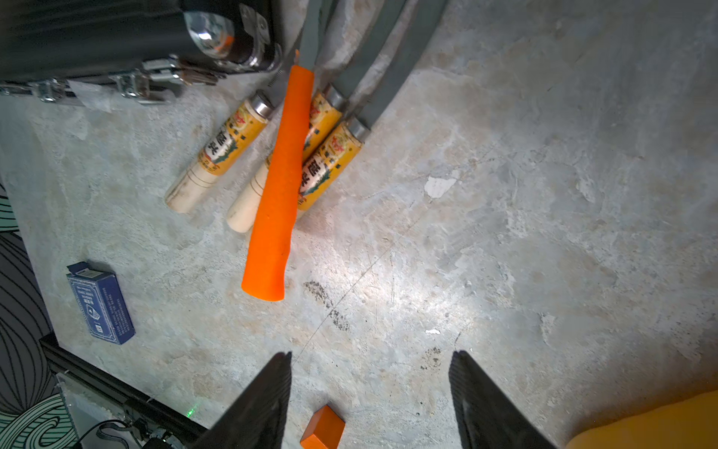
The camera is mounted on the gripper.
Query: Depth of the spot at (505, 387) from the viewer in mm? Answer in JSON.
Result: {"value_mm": 202}
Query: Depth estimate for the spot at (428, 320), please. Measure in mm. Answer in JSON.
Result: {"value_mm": 205}
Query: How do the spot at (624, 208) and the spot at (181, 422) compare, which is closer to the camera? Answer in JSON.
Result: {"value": "spot at (624, 208)"}
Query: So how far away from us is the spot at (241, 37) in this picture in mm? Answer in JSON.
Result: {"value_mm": 141}
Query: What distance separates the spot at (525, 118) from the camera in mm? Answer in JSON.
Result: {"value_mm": 147}
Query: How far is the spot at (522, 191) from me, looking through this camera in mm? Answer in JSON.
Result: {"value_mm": 159}
